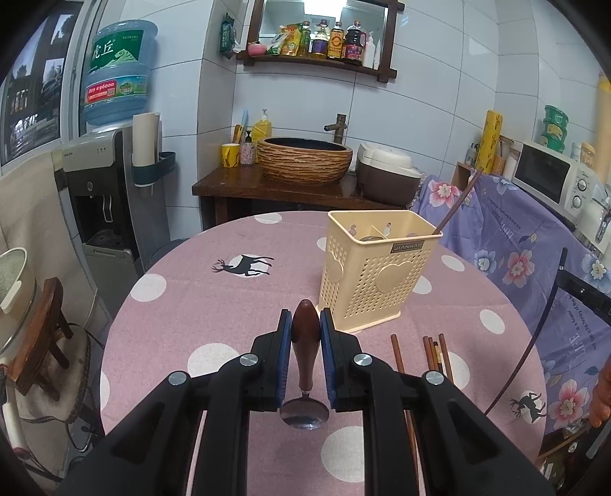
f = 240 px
distant one of the brown wooden-handled metal spoon at 304,345, the cream perforated plastic holder at 372,273: the cream perforated plastic holder
d(the brown wooden-handled metal spoon at 304,345, the cream perforated plastic holder at 372,273): 157 millimetres
d(the surface at 473,97, the surface at 343,436): 1566 millimetres
